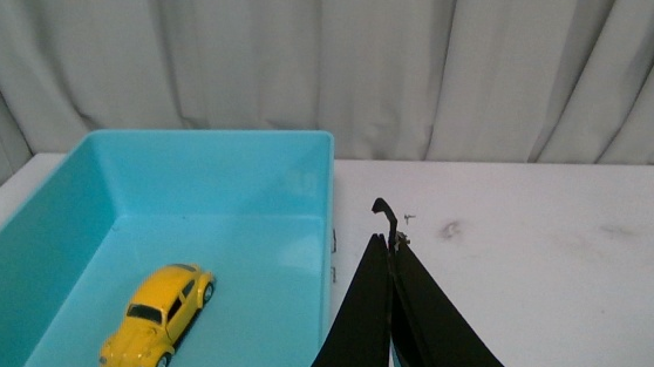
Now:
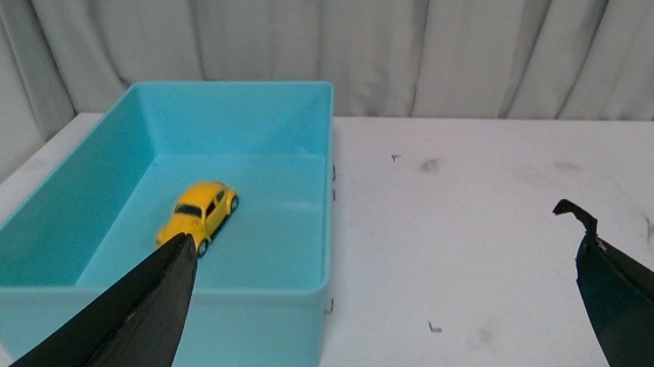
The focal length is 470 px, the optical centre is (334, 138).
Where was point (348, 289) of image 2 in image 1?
hidden
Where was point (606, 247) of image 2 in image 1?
on the gripper
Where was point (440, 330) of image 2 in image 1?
out of view
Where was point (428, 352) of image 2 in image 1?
out of view
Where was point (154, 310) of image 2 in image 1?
on the gripper
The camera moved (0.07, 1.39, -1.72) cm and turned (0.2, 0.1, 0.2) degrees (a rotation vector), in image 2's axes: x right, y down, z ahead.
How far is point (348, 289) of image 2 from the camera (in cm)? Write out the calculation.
Same point in image 1: hidden, so can't triangulate
Estimated depth: about 41.5 cm
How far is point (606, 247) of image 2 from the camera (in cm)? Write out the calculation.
Same point in image 1: it moves with the camera, so can't triangulate
Estimated depth: about 9.2 cm
